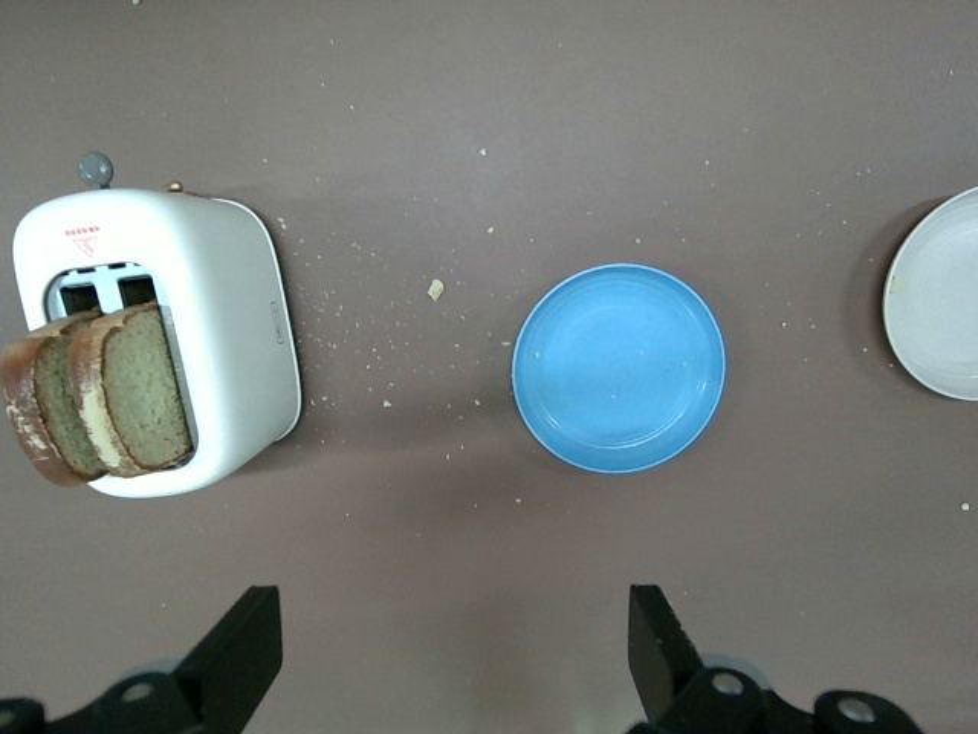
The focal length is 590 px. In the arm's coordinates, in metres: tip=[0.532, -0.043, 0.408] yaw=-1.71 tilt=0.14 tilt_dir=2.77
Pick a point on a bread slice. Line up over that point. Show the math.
Bread slice: pixel (38, 393)
Going straight down, the gripper lands at: (496, 342)
Error right in the picture ≈ -0.268 m
Error up in the picture ≈ 0.012 m (measured parallel to the ground, though from here the point appears below the landing spot)
Picture right, in the arm's axes = (cos(yaw), sin(yaw)) = (cos(-1.71), sin(-1.71)) = (-0.139, -0.990)
Picture up, in the arm's axes = (-sin(yaw), cos(yaw)) = (0.990, -0.139)
Move = error right * picture right + error up * picture up = -0.268 * (-0.139, -0.990) + 0.012 * (0.990, -0.139) = (0.049, 0.264) m
Goal = tip + move = (0.532, -0.043) + (0.049, 0.264) = (0.581, 0.221) m
Length of the move = sqrt(0.049^2 + 0.264^2) = 0.269 m
Lined up to begin with (within 0.02 m)? 0.269 >= 0.02, so no
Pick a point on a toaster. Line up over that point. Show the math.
Toaster: pixel (107, 248)
Going straight down, the gripper lands at: (496, 342)
Error right in the picture ≈ -0.259 m
Error up in the picture ≈ 0.096 m
Picture right, in the arm's axes = (cos(yaw), sin(yaw)) = (cos(-1.71), sin(-1.71)) = (-0.139, -0.990)
Picture up, in the arm's axes = (-sin(yaw), cos(yaw)) = (0.990, -0.139)
Move = error right * picture right + error up * picture up = -0.259 * (-0.139, -0.990) + 0.096 * (0.990, -0.139) = (0.131, 0.243) m
Goal = tip + move = (0.532, -0.043) + (0.131, 0.243) = (0.663, 0.200) m
Length of the move = sqrt(0.131^2 + 0.243^2) = 0.276 m
Lined up to begin with (within 0.02 m)? 0.276 >= 0.02, so no
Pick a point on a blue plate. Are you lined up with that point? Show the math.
Blue plate: pixel (619, 363)
Going straight down, the gripper lands at: (496, 342)
Error right in the picture ≈ 0.118 m
Error up in the picture ≈ -0.020 m
Picture right, in the arm's axes = (cos(yaw), sin(yaw)) = (cos(-1.71), sin(-1.71)) = (-0.139, -0.990)
Picture up, in the arm's axes = (-sin(yaw), cos(yaw)) = (0.990, -0.139)
Move = error right * picture right + error up * picture up = 0.118 * (-0.139, -0.990) + (-0.020) * (0.990, -0.139) = (-0.036, -0.114) m
Goal = tip + move = (0.532, -0.043) + (-0.036, -0.114) = (0.496, -0.157) m
Length of the move = sqrt((-0.036)^2 + (-0.114)^2) = 0.120 m
Lined up (within 0.02 m)? 0.120 >= 0.02, so no
